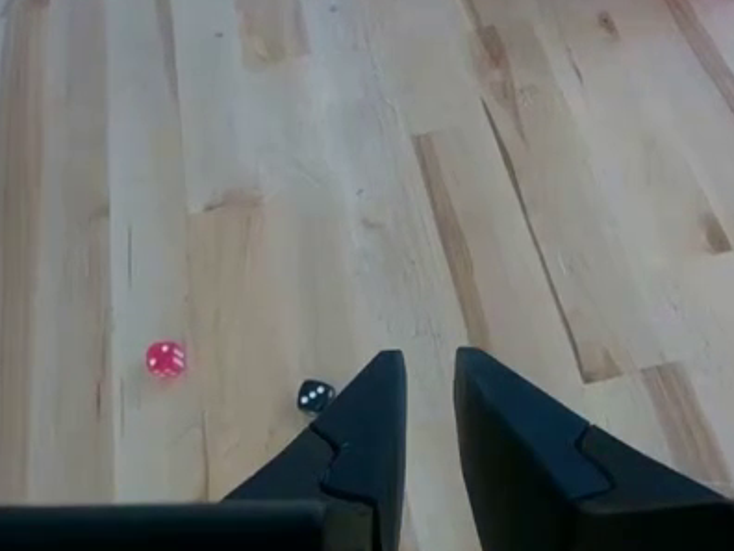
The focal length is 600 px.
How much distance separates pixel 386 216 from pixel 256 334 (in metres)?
0.09

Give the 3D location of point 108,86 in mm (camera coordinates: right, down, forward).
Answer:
(-166, -122, 392)

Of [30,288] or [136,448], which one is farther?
[30,288]

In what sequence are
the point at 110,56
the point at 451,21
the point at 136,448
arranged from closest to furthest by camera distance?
the point at 136,448, the point at 451,21, the point at 110,56

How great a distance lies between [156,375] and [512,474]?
0.855ft

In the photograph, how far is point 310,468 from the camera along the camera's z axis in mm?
64

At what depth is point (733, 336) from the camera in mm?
263

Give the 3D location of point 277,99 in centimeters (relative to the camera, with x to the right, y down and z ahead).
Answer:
(-5.4, -10.5, 36.4)

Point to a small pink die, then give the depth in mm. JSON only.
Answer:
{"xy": [165, 358], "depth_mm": 294}

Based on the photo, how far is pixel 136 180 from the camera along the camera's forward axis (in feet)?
1.17

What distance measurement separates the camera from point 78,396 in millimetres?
305

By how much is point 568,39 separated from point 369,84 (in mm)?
118

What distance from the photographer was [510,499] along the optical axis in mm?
74

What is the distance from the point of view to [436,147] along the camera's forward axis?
33.1 cm

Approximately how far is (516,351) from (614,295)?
5.4cm

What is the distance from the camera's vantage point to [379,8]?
0.38 m

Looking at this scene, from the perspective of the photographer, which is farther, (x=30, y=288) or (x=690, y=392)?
(x=30, y=288)

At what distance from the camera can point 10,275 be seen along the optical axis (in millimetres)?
343
